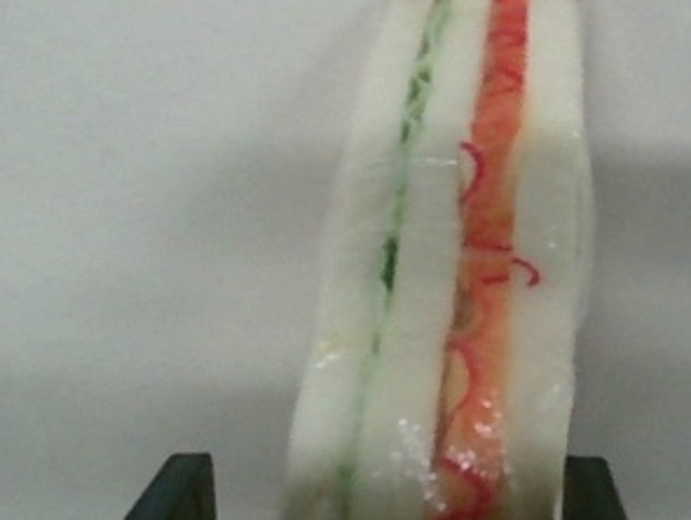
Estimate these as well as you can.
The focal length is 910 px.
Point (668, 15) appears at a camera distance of 22 cm.
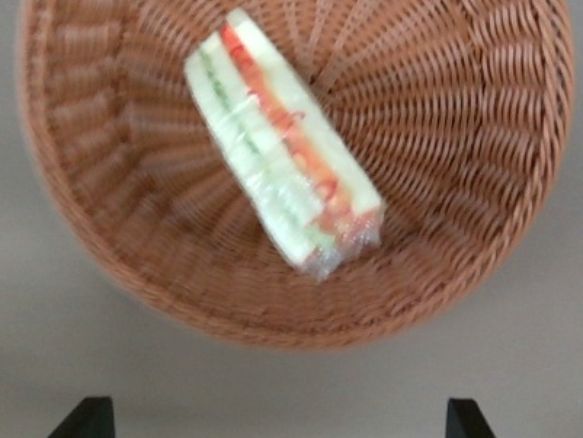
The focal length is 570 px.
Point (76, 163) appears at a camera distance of 33 cm.
